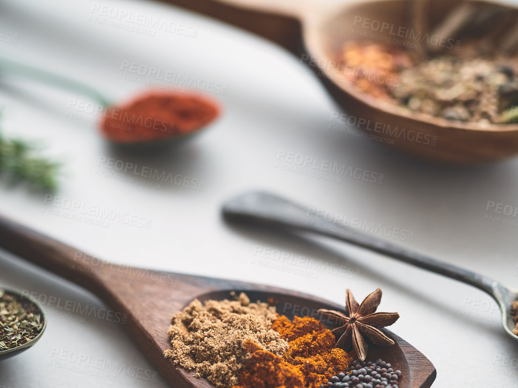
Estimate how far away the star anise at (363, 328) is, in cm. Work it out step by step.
Edge pixels: (347, 289), (379, 345)
Physical span ≈ 2.2 cm
Span in pixels = √((379 - 347)² + (345 - 289)²) = 64 px
Focal length ≈ 1160 px
Distance = focal length · physical span / span in pixels = 1160 · 2.2 / 64 = 39.9 cm
